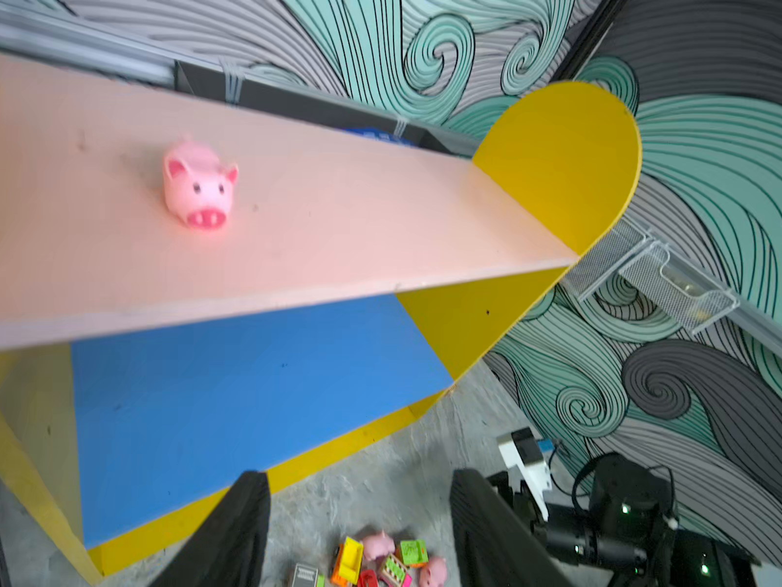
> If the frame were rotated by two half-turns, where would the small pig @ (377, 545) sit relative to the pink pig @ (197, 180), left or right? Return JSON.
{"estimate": "right"}
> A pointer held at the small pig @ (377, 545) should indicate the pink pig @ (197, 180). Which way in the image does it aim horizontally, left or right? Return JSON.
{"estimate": "left"}
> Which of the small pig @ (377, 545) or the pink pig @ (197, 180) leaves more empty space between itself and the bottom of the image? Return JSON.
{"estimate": "the pink pig"}
